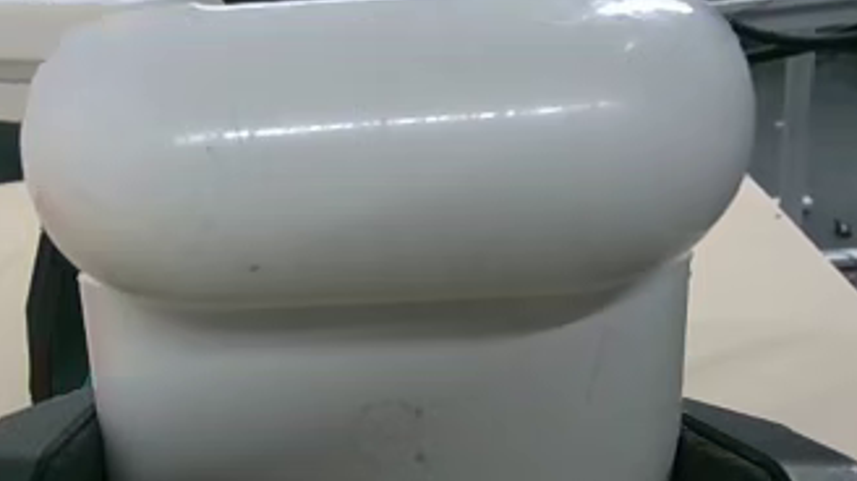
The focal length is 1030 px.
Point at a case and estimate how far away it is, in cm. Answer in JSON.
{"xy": [390, 278], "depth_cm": 7.6}
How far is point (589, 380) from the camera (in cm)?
8.2
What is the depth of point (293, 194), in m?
0.074
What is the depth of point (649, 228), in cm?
7.5
